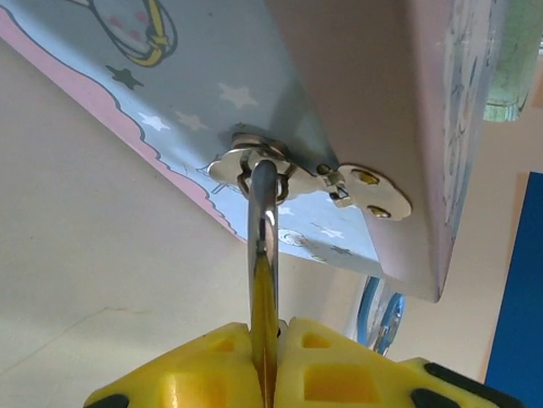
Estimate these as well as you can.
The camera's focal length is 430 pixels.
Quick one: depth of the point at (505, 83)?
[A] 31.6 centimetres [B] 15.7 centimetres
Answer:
A
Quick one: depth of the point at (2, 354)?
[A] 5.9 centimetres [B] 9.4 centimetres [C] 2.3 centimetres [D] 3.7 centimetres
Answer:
B
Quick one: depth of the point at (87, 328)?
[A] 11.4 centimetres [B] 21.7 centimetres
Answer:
A
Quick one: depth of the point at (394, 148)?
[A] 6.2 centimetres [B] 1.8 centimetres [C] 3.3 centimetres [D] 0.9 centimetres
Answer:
A
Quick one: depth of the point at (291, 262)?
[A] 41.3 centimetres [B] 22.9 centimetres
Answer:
B
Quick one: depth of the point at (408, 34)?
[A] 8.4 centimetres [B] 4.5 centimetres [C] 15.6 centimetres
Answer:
B
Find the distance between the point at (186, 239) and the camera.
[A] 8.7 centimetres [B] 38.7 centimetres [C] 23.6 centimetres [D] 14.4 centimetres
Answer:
D
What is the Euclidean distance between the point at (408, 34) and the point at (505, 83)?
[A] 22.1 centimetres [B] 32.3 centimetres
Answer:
B
